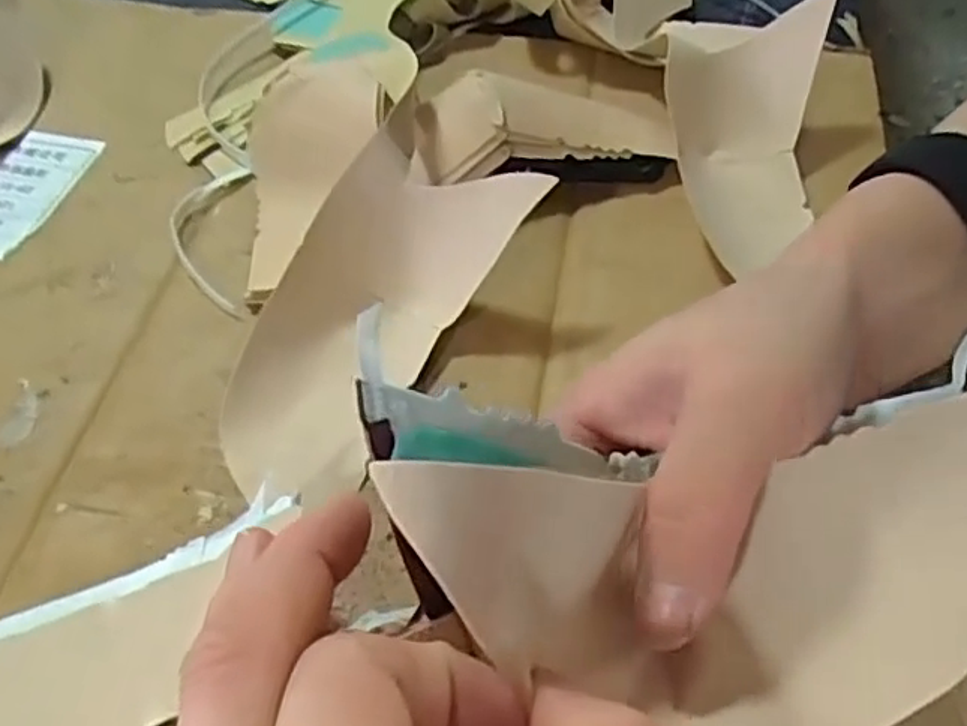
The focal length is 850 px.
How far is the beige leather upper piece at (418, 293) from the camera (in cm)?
31.9
